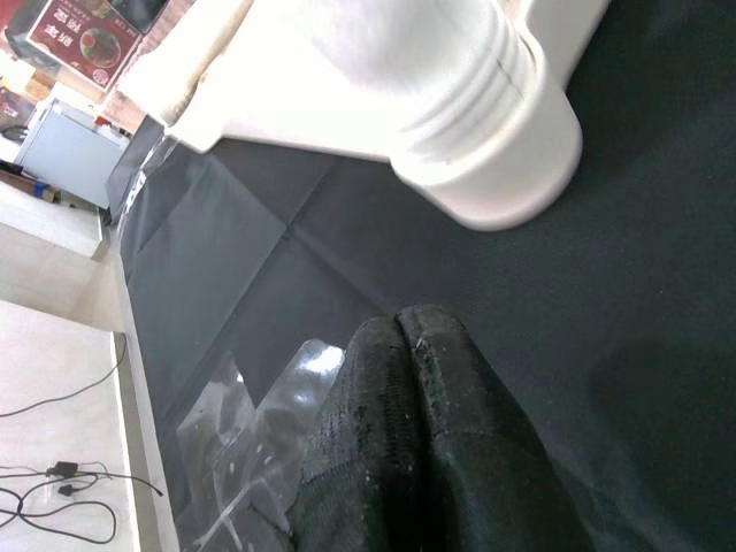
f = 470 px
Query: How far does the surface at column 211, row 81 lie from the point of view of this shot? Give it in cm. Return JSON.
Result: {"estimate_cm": 34.8}
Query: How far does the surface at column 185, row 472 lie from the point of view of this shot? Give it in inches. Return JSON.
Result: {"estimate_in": 8.5}
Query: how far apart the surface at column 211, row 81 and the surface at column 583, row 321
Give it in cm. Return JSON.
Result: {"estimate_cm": 32.7}
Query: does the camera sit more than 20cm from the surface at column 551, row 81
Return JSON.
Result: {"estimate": false}
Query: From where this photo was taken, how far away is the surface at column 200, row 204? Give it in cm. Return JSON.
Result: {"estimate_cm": 35.2}
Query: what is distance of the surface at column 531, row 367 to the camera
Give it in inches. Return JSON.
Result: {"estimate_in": 5.1}
